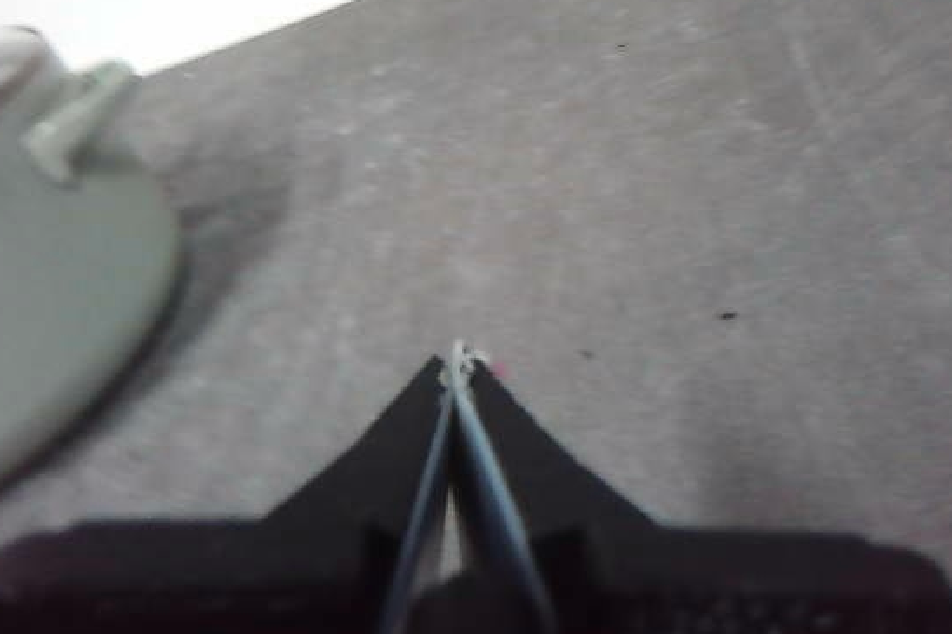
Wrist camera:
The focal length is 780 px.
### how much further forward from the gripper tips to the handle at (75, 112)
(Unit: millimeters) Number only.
212

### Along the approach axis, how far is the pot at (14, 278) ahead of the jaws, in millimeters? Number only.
172

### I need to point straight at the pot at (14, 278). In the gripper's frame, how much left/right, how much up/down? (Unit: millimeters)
179 left / 63 down

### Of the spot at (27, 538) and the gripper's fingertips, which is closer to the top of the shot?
the gripper's fingertips

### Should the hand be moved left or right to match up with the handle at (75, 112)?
left

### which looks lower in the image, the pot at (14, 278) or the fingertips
the fingertips

